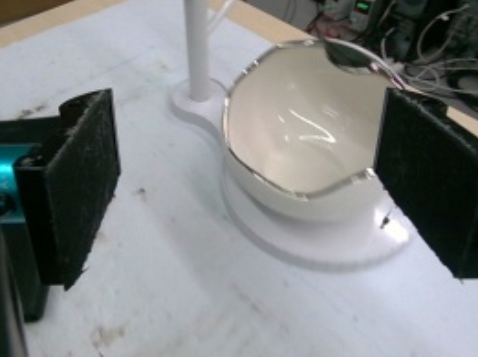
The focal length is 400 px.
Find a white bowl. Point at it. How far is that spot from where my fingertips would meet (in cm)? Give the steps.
Where the fingertips would meet: pixel (247, 167), depth: about 11.2 cm
White bowl: pixel (303, 107), depth: about 32.9 cm
Forward = object depth - fingertip depth = 32.9 - 11.2 = 21.7 cm
Right of the fingertips: about 6.4 cm
Down from the fingertips: about -3.4 cm
Distance = sqrt(forward^2 + right^2 + down^2) = sqrt(21.7^2 + 6.4^2 + (-3.4)^2) = 22.9 cm
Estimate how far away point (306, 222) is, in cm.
29.8
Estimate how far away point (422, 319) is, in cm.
25.9
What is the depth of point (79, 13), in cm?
58.7
